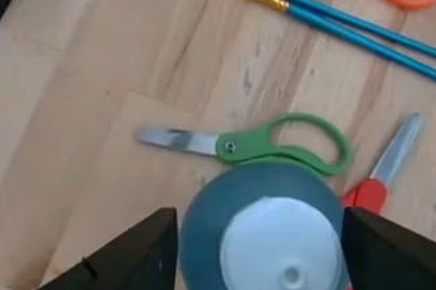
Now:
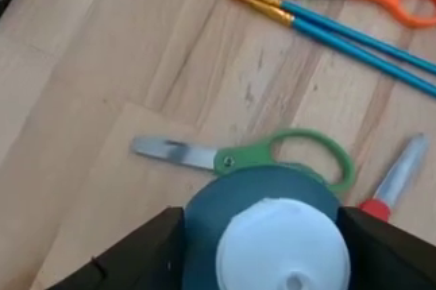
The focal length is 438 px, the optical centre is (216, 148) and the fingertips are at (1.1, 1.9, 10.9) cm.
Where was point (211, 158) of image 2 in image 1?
[212, 144]
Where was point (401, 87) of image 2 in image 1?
[395, 68]
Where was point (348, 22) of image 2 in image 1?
[342, 6]
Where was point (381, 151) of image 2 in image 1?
[377, 131]
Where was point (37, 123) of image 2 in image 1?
[43, 117]
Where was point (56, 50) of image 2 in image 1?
[58, 44]
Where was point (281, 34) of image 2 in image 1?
[276, 20]
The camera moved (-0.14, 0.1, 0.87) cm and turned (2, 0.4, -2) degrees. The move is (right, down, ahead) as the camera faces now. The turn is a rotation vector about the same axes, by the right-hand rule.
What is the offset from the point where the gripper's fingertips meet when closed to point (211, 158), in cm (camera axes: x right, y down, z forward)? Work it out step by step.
Match in image 1: (212, 144)
Lens distortion: small
Corrected for the turn = (212, 144) rotated by (-2, -0.4, 2) degrees = (209, 159)
Shift in x = 209 - 211 = -2 px, too small to triangulate
Estimated depth ~ 24.2 cm
Right of the camera = (x - centre x) * depth / focal length = (211 - 216) * 24.2 / 438 = -0.3 cm
Down from the camera = (y - centre y) * depth / focal length = (158 - 148) * 24.2 / 438 = 0.6 cm
From the fingertips = (right, down, depth) - fingertips = (-0.3, 0.6, 24.2) - (1.1, 1.9, 10.9) = (-1.4, -1.3, 13.3) cm
Between the fingers? no
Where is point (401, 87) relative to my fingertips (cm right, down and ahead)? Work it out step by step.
Match in image 1: (395, 68)
Lens distortion: small
Corrected for the turn = (395, 68) rotated by (-2, -0.4, 2) degrees = (393, 90)
Shift in x = 393 - 401 = -8 px, too small to triangulate
Estimated depth ~ 26.2 cm
Right of the camera = (x - centre x) * depth / focal length = (401 - 216) * 26.2 / 438 = 11.1 cm
Down from the camera = (y - centre y) * depth / focal length = (87 - 148) * 26.2 / 438 = -3.6 cm
From the fingertips = (right, down, depth) - fingertips = (11.1, -3.6, 26.2) - (1.1, 1.9, 10.9) = (10.0, -5.5, 15.3) cm
Between the fingers? no
